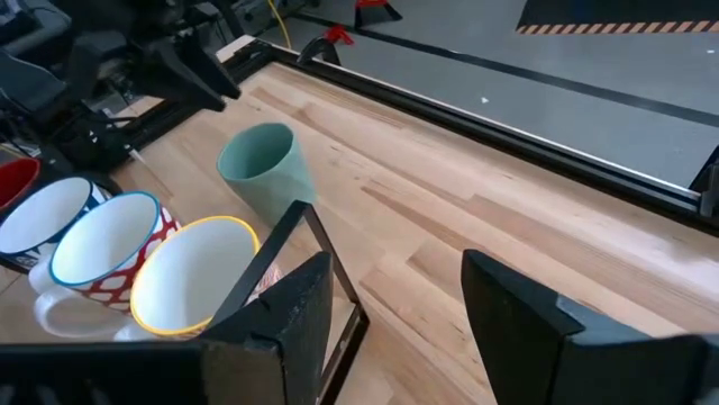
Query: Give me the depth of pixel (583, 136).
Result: 1565 millimetres.
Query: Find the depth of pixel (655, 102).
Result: 1597 millimetres.
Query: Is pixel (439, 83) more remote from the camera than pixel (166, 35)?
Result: Yes.
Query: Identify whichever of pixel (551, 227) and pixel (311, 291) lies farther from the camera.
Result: Pixel (551, 227).
